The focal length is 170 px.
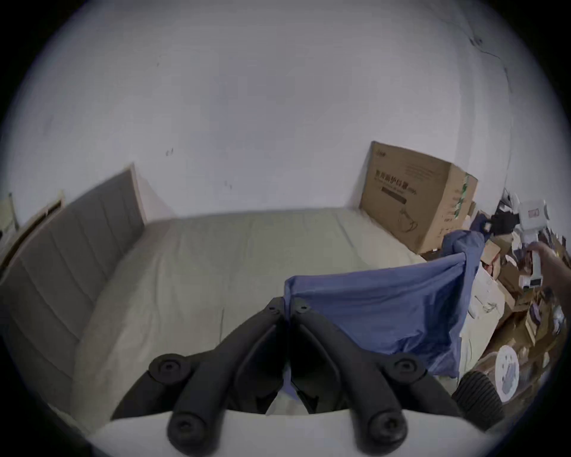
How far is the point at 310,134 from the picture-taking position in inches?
34.35

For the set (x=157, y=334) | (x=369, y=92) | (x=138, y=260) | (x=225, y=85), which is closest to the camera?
(x=157, y=334)

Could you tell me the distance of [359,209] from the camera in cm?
115.9

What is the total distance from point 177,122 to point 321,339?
104.1 cm

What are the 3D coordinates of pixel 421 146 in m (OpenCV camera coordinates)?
(1.158, -0.706, 1.027)

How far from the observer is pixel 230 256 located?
2.122ft

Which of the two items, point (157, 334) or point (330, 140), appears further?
point (330, 140)

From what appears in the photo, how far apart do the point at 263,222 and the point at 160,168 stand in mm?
684

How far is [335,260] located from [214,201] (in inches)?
29.50

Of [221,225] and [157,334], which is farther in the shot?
[221,225]

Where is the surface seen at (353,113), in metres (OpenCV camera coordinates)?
(0.421, -0.720, 0.841)

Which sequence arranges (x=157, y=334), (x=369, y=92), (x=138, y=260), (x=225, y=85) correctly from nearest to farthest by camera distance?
(x=157, y=334) → (x=138, y=260) → (x=225, y=85) → (x=369, y=92)

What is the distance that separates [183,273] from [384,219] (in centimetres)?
111.3

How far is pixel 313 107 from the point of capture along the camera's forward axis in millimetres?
789

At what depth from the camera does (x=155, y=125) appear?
62.3 cm

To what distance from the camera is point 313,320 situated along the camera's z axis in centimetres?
8.0

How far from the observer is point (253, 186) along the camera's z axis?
0.96m

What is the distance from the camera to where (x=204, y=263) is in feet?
1.97

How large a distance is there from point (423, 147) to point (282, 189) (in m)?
1.29

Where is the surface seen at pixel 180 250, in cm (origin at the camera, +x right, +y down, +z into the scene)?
(-46.2, 9.3, 65.1)

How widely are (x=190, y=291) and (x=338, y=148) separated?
3.510 feet

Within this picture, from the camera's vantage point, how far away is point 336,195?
3.666ft

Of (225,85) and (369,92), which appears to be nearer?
(225,85)
